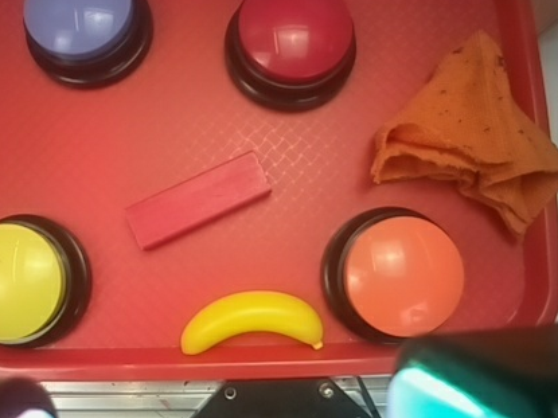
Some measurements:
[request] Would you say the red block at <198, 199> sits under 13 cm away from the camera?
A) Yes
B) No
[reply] B)
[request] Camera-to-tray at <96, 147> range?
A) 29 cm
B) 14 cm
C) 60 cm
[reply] A)
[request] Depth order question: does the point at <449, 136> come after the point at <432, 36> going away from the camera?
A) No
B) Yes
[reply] A)
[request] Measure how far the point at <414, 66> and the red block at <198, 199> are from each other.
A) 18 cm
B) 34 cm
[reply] A)
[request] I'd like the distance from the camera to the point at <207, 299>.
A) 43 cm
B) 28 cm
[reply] B)
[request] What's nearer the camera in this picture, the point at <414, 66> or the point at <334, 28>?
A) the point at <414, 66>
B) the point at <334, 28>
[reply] B)
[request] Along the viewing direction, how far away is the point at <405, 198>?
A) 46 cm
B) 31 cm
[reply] B)
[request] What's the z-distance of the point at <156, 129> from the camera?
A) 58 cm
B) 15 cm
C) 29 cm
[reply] C)
